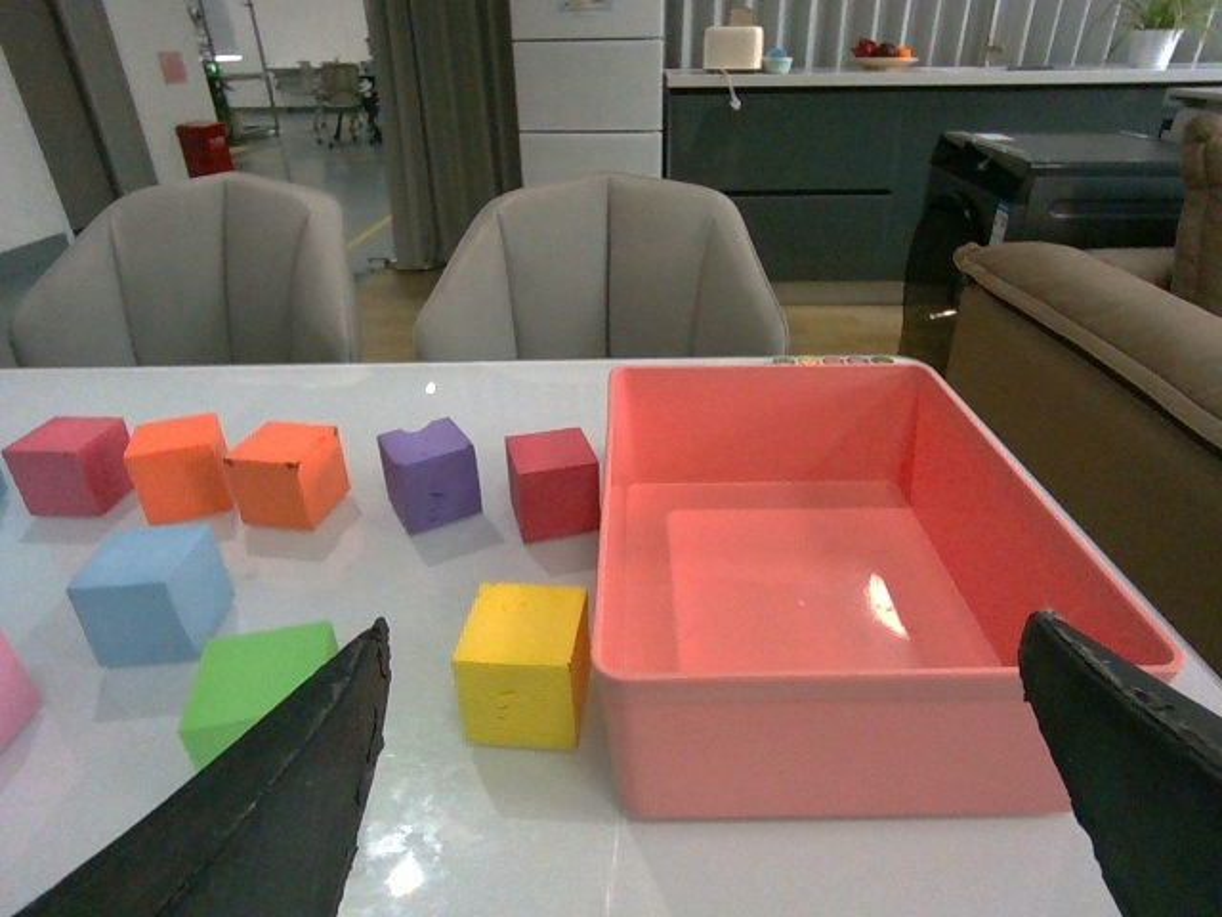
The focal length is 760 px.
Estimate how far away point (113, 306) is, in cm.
102.8
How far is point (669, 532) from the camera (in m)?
0.569
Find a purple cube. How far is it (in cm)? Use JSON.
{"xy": [430, 469], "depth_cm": 55.9}
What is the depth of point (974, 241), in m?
1.829
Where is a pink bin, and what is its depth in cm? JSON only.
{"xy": [829, 558], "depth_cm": 53.7}
